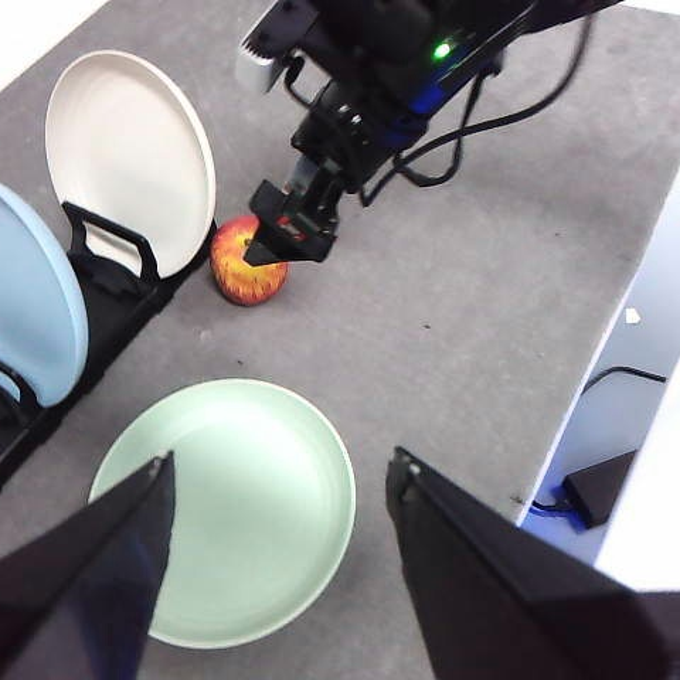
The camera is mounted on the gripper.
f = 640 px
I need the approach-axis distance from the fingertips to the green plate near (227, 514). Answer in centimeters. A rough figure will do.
30 centimeters
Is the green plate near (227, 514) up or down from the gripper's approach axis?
Down
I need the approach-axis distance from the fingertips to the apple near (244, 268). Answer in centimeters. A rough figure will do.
42 centimeters
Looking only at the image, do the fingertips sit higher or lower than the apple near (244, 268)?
Lower
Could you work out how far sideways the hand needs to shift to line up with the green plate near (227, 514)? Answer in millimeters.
Left 42 millimeters
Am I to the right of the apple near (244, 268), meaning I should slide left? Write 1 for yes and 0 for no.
1
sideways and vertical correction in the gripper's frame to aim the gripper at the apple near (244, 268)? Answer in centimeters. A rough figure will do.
Left 3 centimeters, then down 6 centimeters
